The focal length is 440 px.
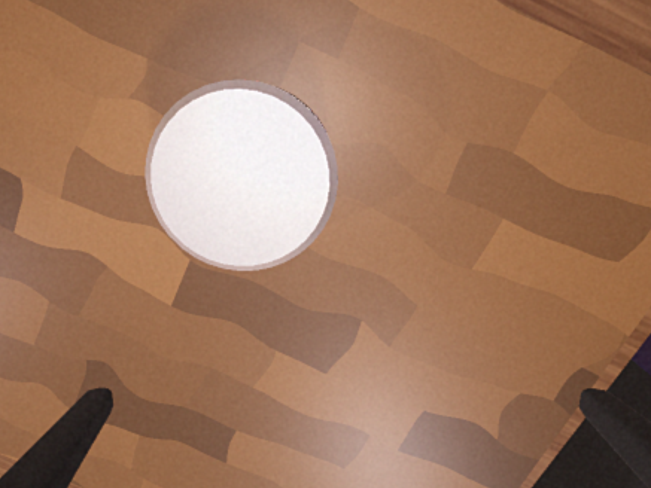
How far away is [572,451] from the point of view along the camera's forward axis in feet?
2.039

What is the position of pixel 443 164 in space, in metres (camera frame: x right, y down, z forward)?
(0.057, -0.040, 0.219)

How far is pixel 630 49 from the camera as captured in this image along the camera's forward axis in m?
0.204

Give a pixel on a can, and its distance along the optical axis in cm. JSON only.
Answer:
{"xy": [242, 174], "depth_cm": 18.2}

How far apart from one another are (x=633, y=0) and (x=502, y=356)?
0.183 m

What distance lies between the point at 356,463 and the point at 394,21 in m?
0.246

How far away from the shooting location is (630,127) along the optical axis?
216 millimetres

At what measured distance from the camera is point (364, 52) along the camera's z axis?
0.200m

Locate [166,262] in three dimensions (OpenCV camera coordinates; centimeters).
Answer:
(-8.7, 1.0, 23.1)

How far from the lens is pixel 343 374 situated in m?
0.256

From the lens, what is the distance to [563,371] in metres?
0.258

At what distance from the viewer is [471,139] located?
0.215m

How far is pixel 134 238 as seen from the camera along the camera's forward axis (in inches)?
8.90

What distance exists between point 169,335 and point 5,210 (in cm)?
11.1
